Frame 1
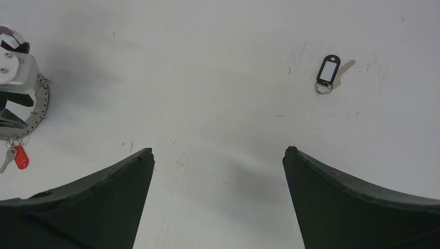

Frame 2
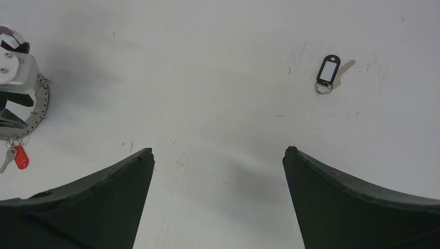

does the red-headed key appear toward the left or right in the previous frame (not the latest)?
left
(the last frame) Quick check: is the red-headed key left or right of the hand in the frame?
left
